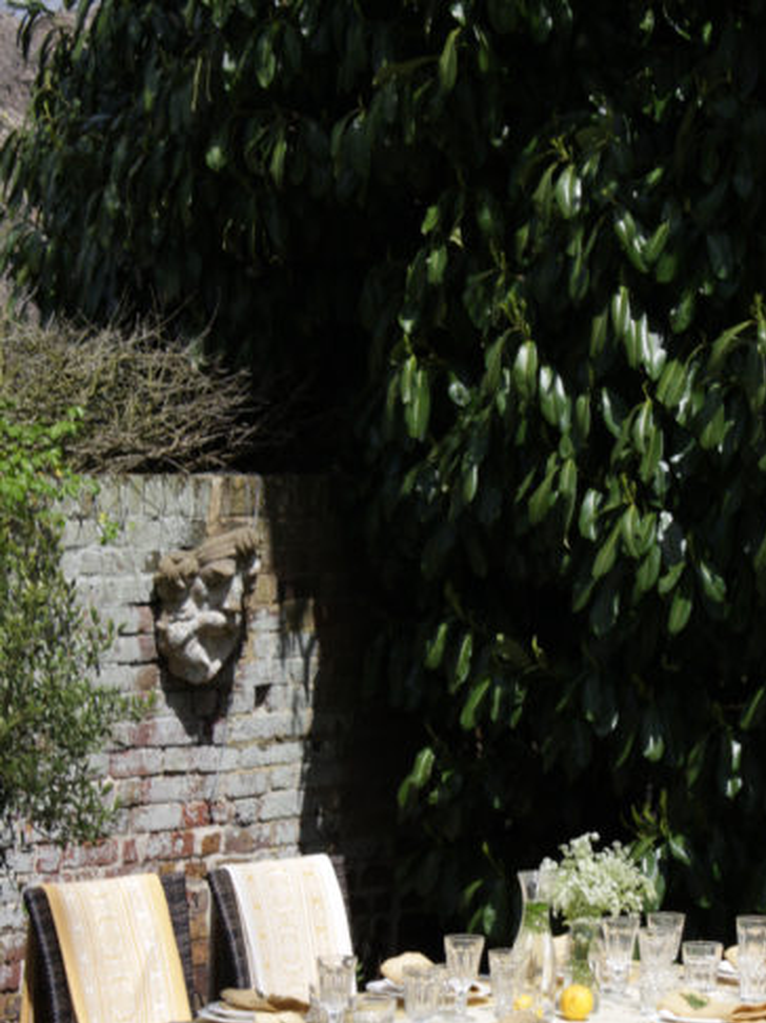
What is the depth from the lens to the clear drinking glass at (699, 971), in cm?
674.9
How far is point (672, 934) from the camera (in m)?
6.901
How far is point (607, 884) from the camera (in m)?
6.761
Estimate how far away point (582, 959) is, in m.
6.773
